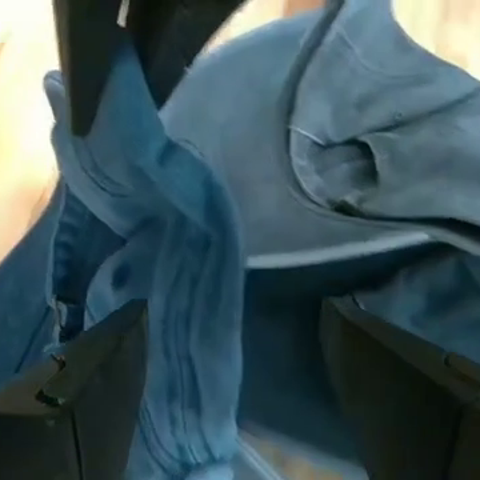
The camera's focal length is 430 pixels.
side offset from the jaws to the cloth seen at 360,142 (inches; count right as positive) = +3.7
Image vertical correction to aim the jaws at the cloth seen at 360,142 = up
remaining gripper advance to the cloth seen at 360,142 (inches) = 7.6
